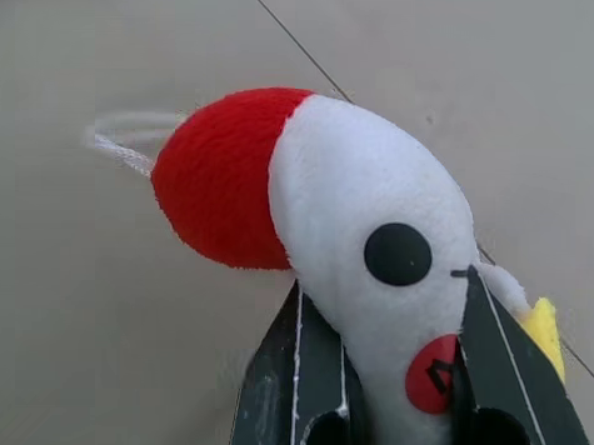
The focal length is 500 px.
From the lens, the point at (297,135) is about 7.3 centimetres away.
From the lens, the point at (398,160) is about 6.9 centimetres away.
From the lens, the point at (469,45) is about 17.8 centimetres away.
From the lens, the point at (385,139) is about 7.1 centimetres away.
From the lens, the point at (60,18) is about 15.0 centimetres away.
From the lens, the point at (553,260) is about 14.8 centimetres away.
